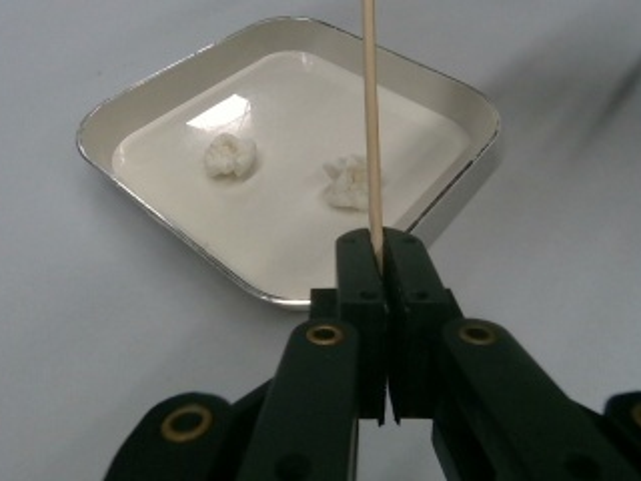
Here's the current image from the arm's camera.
Input: What depth does the camera see the surface at <445, 245> at? Roughly is fine.
Output: 18 centimeters.
Input: What depth does the camera see the shallow white tray @ <155, 85> at? Roughly is fine.
Output: 22 centimeters.
Input: What depth does the camera see the surface at <143, 225> at? Roughly is fine.
Output: 18 centimeters.
Input: What depth does the camera see the surface at <341, 187> at? Roughly is fine.
Output: 18 centimeters.
Input: What depth does the camera see the surface at <83, 373> at? Roughly is fine.
Output: 15 centimeters.
Input: What depth does the camera see the surface at <55, 395> at? Roughly is fine.
Output: 14 centimeters.
Input: At what distance from the camera does the surface at <605, 71> appear? Roughly is fine.
Output: 26 centimeters.
Input: Give an estimate of the distance between the shallow white tray @ <155, 85> and the surface at <415, 295>. Roughly is fine.
Output: 19 centimeters.
